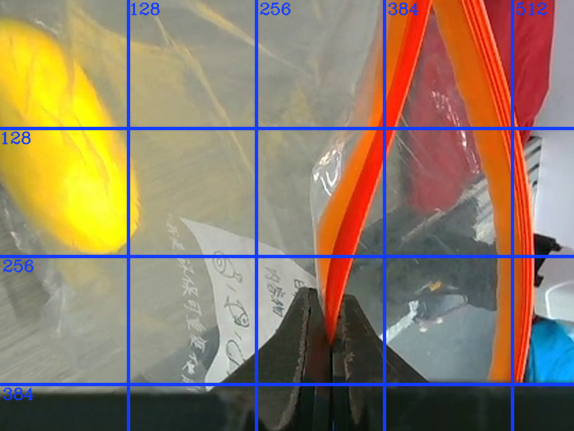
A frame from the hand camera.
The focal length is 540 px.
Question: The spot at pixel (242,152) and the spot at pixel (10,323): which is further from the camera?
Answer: the spot at pixel (242,152)

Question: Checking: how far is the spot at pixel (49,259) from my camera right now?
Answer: 0.327 m

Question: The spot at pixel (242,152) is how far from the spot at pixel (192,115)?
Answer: 0.049 m

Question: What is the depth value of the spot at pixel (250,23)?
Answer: 0.378 m

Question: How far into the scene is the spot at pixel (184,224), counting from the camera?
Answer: 0.384 m

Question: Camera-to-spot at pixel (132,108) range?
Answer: 0.335 m

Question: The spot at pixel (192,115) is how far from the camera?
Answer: 0.363 m

